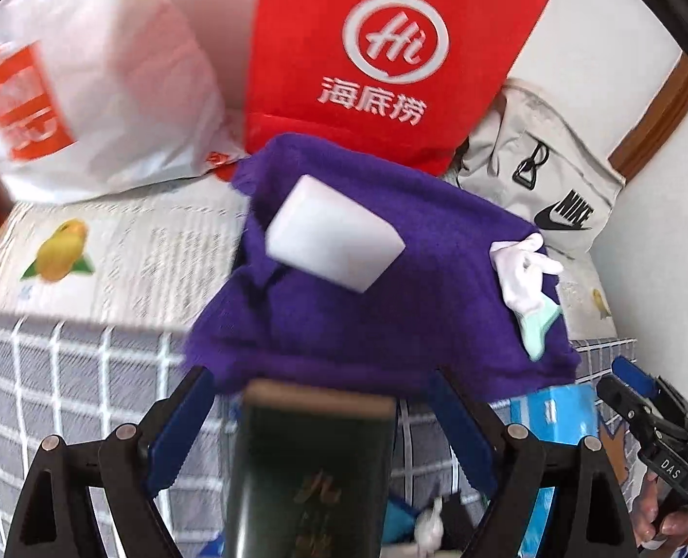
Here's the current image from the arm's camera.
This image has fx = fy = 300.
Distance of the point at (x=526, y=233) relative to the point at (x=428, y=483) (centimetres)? about 30.4 centimetres
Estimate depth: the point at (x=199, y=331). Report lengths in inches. about 5.5 inches
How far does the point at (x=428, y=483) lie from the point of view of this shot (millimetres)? about 179 millimetres
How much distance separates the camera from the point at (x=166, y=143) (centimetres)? about 19.0 centimetres
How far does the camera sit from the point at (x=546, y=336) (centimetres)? about 26.7 centimetres
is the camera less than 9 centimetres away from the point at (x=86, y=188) no
